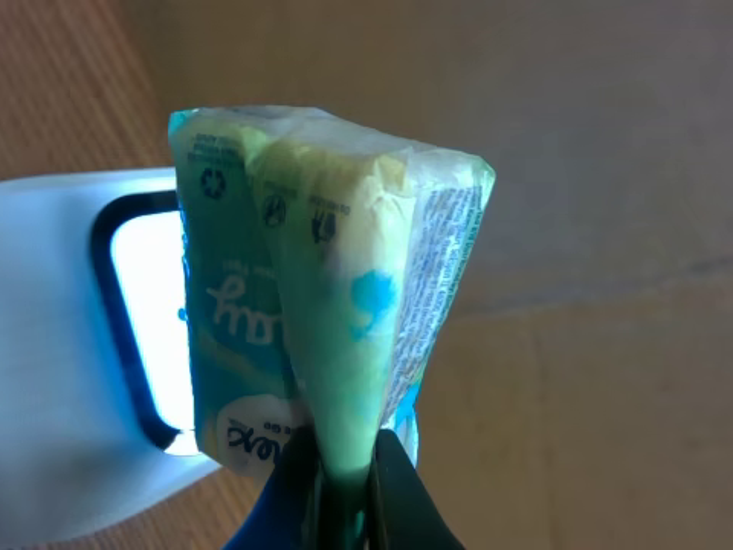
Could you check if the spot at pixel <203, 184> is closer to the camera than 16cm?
yes
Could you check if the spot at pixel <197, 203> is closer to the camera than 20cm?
yes
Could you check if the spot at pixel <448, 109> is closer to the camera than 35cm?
yes
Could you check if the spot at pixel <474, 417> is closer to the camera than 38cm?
yes
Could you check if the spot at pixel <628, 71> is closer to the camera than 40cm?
yes
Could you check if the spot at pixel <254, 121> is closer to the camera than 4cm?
no
